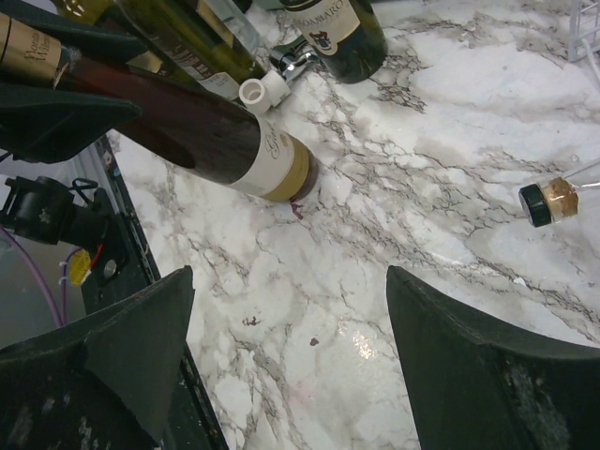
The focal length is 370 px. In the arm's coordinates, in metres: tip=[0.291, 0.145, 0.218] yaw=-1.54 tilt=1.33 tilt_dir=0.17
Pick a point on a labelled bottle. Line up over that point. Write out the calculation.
Labelled bottle: pixel (569, 194)
Where the gripper would land: (416, 335)
Offset right in the picture ~ 0.123 m
Offset up in the picture ~ 0.068 m
Picture right, in the arm's axes = (cos(yaw), sin(yaw)) = (cos(-1.54), sin(-1.54)) = (0.031, -1.000)
Picture up, in the arm's axes = (-sin(yaw), cos(yaw)) = (1.000, 0.031)
Move = offset right * picture right + offset up * picture up = 0.123 * (0.031, -1.000) + 0.068 * (1.000, 0.031) = (0.072, -0.121) m
New position = tip + move = (0.291, 0.145) + (0.072, -0.121) = (0.363, 0.024) m
Length of the move = sqrt(0.072**2 + (-0.121)**2) = 0.141 m
Lined up to begin with (within 0.02 m)? 0.141 >= 0.02, so no
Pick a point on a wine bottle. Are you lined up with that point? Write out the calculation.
Wine bottle: pixel (213, 56)
Where the gripper would land: (416, 335)
Offset right in the picture ~ -0.168 m
Offset up in the picture ~ 0.321 m
Picture right, in the arm's axes = (cos(yaw), sin(yaw)) = (cos(-1.54), sin(-1.54)) = (0.031, -1.000)
Picture up, in the arm's axes = (-sin(yaw), cos(yaw)) = (1.000, 0.031)
Move = offset right * picture right + offset up * picture up = -0.168 * (0.031, -1.000) + 0.321 * (1.000, 0.031) = (0.316, 0.178) m
New position = tip + move = (0.291, 0.145) + (0.316, 0.178) = (0.607, 0.323) m
Length of the move = sqrt(0.316**2 + 0.178**2) = 0.363 m
Lined up (within 0.02 m)? 0.363 >= 0.02, so no
